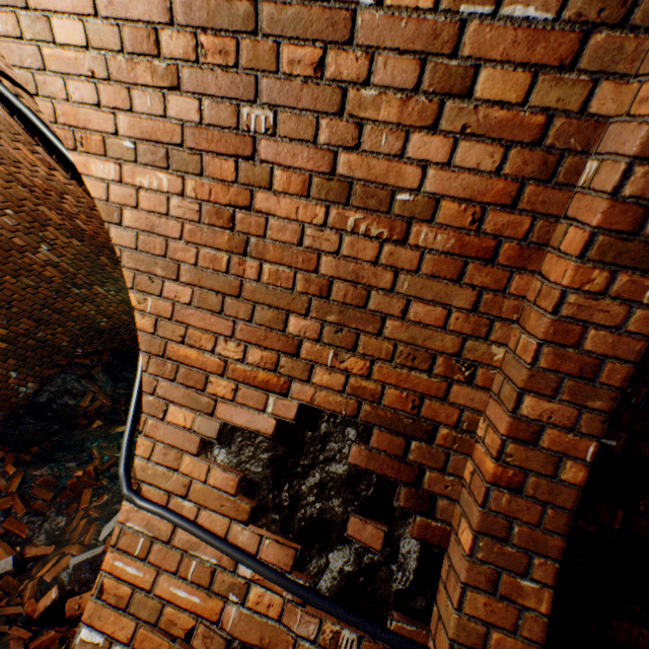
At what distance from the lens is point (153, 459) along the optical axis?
1.49 metres

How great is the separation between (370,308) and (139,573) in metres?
1.48

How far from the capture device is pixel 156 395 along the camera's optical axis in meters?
1.54

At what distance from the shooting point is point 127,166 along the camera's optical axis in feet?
4.60

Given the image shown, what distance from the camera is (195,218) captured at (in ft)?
4.58

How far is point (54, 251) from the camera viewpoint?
414 cm

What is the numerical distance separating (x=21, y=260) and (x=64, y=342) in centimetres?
192

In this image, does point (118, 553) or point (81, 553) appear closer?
point (118, 553)

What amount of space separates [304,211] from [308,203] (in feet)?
0.11

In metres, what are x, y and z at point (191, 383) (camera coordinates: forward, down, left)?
(1.51, 0.28, 0.62)

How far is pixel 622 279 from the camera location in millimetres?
891

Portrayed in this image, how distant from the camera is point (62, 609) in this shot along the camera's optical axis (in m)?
3.19

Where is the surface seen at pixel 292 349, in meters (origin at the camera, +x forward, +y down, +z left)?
(1.41, 0.11, 0.14)

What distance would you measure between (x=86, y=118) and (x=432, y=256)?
1537mm

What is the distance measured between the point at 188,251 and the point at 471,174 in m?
1.17

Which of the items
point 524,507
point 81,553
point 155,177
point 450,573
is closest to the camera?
point 524,507

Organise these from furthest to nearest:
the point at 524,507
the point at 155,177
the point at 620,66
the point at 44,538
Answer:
the point at 44,538
the point at 155,177
the point at 524,507
the point at 620,66

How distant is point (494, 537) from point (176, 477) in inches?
50.7

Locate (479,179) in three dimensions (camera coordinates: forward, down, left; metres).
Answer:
(1.07, -0.48, -0.51)

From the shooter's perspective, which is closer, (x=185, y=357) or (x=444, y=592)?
(x=444, y=592)

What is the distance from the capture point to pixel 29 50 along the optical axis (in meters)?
1.30

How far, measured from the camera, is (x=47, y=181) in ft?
9.23

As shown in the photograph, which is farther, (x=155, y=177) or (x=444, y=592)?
(x=155, y=177)
